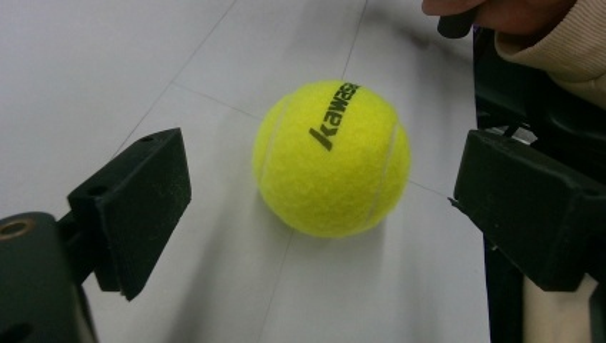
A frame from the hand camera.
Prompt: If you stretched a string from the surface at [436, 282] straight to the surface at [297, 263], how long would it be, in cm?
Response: About 7.4cm

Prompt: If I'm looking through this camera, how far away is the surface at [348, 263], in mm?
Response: About 150mm

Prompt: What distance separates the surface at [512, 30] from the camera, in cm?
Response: About 23.1cm

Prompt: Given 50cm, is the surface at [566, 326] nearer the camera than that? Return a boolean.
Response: True

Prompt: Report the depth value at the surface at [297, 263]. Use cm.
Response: About 14.3cm

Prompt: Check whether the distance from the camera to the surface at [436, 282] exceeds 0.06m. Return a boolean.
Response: True

